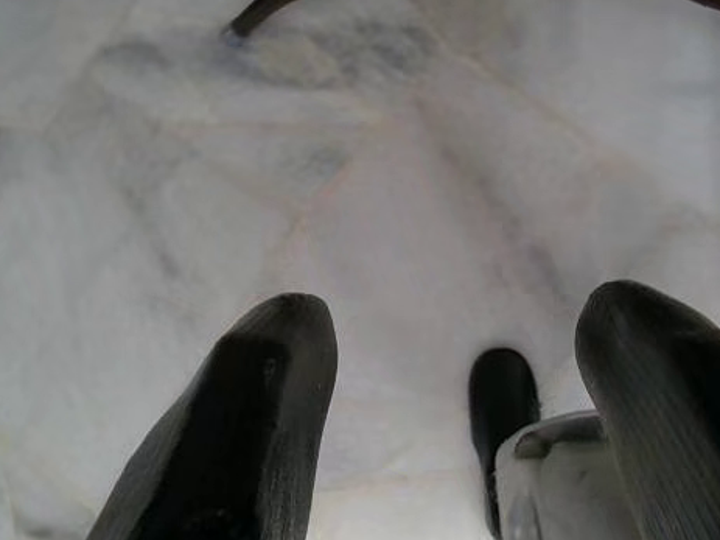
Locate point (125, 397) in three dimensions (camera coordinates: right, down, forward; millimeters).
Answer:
(-260, 143, 724)

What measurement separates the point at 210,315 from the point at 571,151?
1.422 feet

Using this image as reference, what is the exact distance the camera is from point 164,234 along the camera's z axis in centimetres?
73.7

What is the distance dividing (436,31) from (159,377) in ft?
1.616

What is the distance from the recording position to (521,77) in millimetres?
678

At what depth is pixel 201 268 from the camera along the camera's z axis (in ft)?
2.374

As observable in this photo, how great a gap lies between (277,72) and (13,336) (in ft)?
1.408

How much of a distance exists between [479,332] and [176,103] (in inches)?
17.28

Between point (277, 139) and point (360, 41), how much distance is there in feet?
0.474

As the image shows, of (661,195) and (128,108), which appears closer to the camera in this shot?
(661,195)

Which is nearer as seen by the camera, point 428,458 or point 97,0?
point 428,458

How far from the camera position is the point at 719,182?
2.076 ft

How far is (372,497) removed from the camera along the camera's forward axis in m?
0.658

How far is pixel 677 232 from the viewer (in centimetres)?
63.5

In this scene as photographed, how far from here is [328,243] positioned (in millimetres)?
697

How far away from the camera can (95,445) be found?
28.49 inches

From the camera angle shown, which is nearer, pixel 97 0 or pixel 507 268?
pixel 507 268

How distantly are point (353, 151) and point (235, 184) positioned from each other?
0.139 metres

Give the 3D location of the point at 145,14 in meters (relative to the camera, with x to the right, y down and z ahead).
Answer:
(-0.262, -0.312, 0.795)

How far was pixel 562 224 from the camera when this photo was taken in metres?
0.655

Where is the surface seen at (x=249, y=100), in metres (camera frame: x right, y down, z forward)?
(-0.124, -0.192, 0.733)
